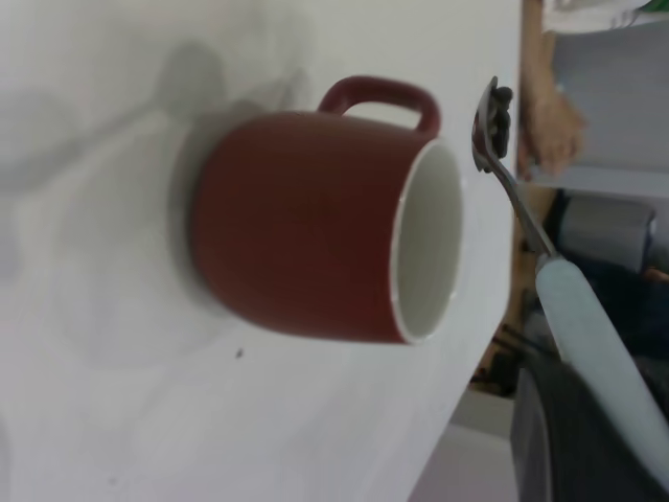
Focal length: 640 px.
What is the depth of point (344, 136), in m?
0.235
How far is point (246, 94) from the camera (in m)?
0.278
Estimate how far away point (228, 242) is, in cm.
23.5
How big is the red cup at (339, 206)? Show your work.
Real size ≈ 11.4 cm
Edges: (195, 197), (461, 215)
Size in pixels = √((461 − 195)² + (215 − 197)²) = 267 px
